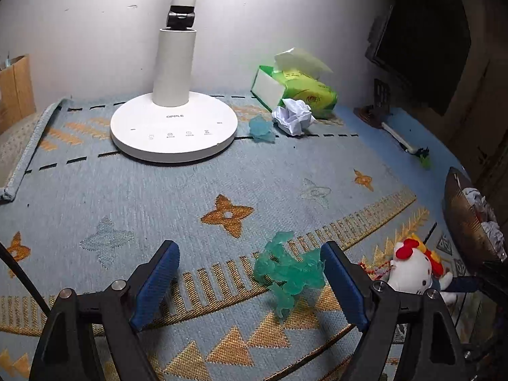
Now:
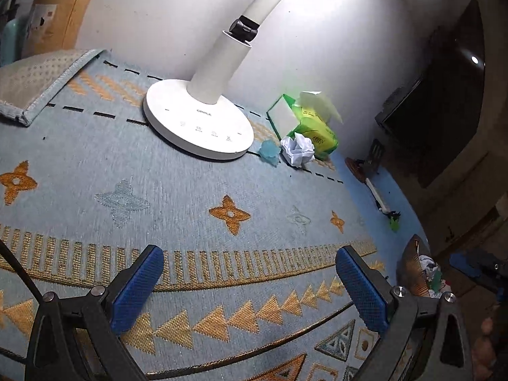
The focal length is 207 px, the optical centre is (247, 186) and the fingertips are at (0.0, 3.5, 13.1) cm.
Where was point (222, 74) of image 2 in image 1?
[179, 70]
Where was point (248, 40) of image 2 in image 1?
[189, 26]
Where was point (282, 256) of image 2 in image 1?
[304, 244]
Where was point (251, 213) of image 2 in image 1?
[254, 205]
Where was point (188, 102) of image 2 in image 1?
[157, 112]
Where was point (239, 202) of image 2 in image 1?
[236, 197]
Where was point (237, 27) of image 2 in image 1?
[171, 19]
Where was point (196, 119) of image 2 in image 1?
[166, 126]
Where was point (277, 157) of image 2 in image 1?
[273, 132]
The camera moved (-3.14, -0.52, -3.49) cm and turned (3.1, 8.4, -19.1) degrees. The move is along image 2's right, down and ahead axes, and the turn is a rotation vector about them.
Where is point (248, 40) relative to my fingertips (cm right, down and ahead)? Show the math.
In image 1: (189, 26)
Lens distortion: large, but it has little effect on this depth
Without the rotation = (189, 26) rotated by (-3.1, -8.4, 19.1) degrees = (213, 23)
Disparity in x = 213 - 248 = -35 px
Pixels from centre = 213 - 247 = -34 px
Depth = (focal length × move right - pixels from centre × move ahead) / disparity = (207 × (-3.14) - (-34) × (-3.49)) / (-35) = (-649.98 - 118.66) / (-35) = -768.64 / (-35) = 22.0 cm
Right of the camera ≈ 0.1 cm
Down from the camera ≈ -18.9 cm
From the fingertips = (right, down, depth) - fingertips = (0.1, -18.9, 22.0) - (0.0, 3.5, 13.1) = (0.1, -22.4, 8.9) cm
Between the fingers? no
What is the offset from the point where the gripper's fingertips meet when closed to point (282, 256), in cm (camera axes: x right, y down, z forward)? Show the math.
In image 1: (304, 244)
Lens distortion: small
Without the rotation = (304, 244) rotated by (-3.1, -8.4, 19.1) degrees = (250, 265)
Disparity in x = 250 - 282 = -32 px
Pixels from centre = 250 - 247 = 3 px
Depth = (focal length × move right - pixels from centre × move ahead) / disparity = (207 × (-3.14) - 3 × (-3.49)) / (-32) = (-649.98 - (-10.47)) / (-32) = -639.51 / (-32) = 20.0 cm
Right of the camera ≈ 3.6 cm
Down from the camera ≈ 7.1 cm
From the fingertips = (right, down, depth) - fingertips = (3.6, 7.1, 20.0) - (0.0, 3.5, 13.1) = (3.6, 3.6, 6.9) cm
Between the fingers? no
